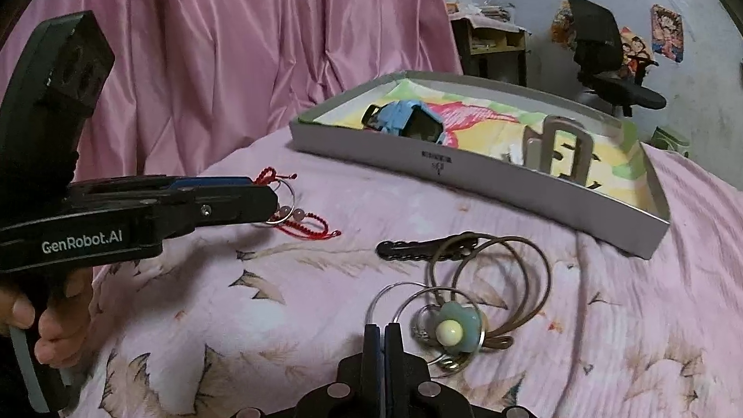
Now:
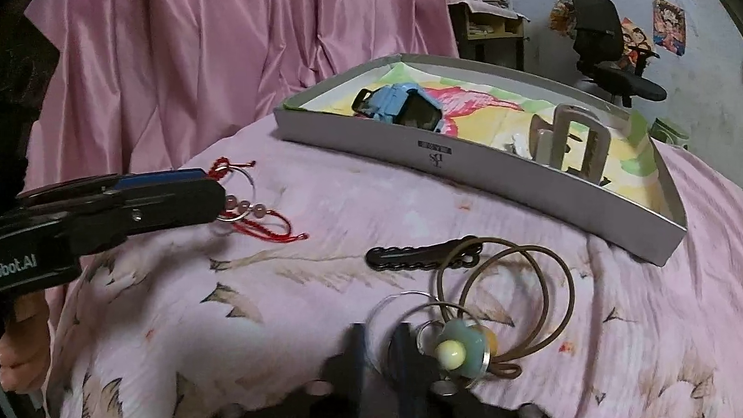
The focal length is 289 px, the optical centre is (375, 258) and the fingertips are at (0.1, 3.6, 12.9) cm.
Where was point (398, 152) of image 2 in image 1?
[404, 162]
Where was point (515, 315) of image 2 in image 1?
[507, 299]
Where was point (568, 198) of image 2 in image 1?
[557, 200]
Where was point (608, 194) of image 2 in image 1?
[594, 195]
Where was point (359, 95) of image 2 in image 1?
[368, 110]
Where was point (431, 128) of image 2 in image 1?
[434, 140]
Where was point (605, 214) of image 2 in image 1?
[591, 212]
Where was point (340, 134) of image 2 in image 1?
[351, 146]
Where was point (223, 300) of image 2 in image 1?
[249, 284]
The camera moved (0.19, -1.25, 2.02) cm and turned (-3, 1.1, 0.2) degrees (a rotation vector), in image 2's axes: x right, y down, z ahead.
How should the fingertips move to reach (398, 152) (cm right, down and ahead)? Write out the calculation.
Same point in image 1: (404, 162)
Lens distortion: small
Without the rotation = (404, 162) rotated by (3, -1.1, -0.2) degrees = (399, 145)
Disparity in y = 145 - 152 = -7 px, too small to triangulate
Depth by eye: about 19.4 cm
Right of the camera: about 1.6 cm
Down from the camera: about -7.5 cm
From the fingertips = (right, down, depth) - fingertips = (1.6, -7.5, 19.4) - (0.1, 3.6, 12.9) = (1.5, -11.1, 6.5) cm
Between the fingers? no
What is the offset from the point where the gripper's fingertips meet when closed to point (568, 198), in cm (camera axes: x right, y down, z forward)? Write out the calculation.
Same point in image 1: (557, 200)
Lens distortion: too large to triangulate
Depth by eye: about 14.1 cm
Right of the camera: about 11.5 cm
Down from the camera: about -3.6 cm
From the fingertips = (right, down, depth) - fingertips = (11.5, -3.6, 14.1) - (0.1, 3.6, 12.9) = (11.4, -7.2, 1.2) cm
Between the fingers? no
